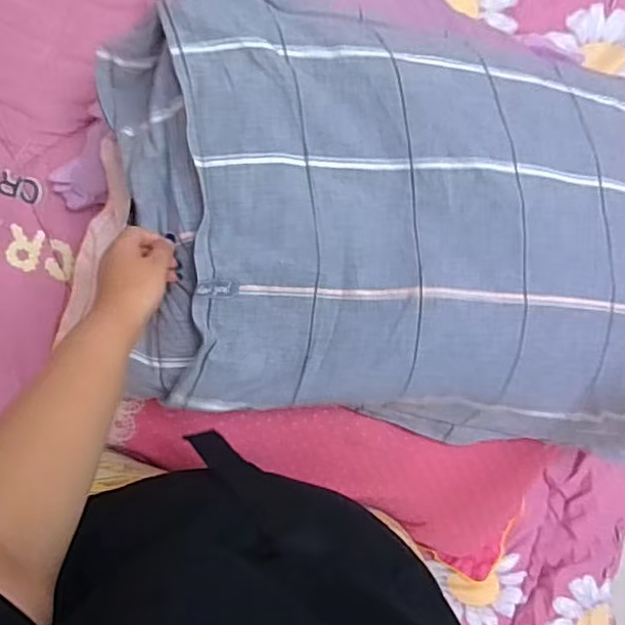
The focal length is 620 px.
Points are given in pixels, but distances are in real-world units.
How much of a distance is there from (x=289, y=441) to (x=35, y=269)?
1.222ft

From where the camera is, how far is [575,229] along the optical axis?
0.613m

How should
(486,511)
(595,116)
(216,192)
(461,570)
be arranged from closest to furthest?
(216,192) < (595,116) < (486,511) < (461,570)

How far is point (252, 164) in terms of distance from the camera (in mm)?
566

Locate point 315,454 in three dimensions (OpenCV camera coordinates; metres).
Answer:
(0.003, 0.159, 0.683)

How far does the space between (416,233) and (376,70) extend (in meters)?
0.151

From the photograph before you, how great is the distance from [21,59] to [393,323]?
1.822 ft

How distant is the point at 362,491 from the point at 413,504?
6.2cm

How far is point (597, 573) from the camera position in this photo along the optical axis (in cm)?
84.1

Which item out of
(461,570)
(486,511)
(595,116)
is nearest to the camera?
(595,116)

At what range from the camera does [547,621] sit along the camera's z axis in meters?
0.821

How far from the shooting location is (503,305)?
0.583 meters

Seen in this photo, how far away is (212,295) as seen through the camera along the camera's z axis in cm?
56.2

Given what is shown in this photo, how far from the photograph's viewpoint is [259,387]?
575 millimetres

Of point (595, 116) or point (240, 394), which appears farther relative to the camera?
point (595, 116)

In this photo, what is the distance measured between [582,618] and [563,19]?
2.626ft

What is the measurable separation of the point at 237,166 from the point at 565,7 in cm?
60.2

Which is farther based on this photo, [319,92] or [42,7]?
[42,7]

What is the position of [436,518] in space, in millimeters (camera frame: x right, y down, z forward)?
(144, 242, 724)

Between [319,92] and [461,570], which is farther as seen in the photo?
[461,570]

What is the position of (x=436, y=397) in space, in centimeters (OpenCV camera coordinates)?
(11.8, 8.3, 60.4)

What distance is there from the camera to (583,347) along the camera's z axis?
61.9cm

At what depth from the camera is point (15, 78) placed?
0.747 m
